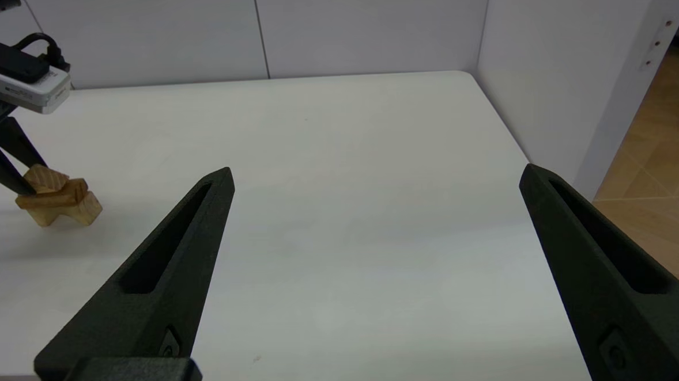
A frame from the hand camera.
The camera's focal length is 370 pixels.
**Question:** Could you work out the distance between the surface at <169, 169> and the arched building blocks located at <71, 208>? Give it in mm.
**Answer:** 123 mm

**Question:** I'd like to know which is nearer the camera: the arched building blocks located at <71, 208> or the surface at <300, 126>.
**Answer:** The arched building blocks located at <71, 208>

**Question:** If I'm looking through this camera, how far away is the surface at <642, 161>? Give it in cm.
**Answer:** 152.0 cm

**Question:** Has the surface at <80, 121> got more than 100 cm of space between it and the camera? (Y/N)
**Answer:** N

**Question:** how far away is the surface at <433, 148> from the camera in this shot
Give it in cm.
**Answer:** 49.3 cm

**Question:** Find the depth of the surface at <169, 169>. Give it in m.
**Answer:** 0.492 m

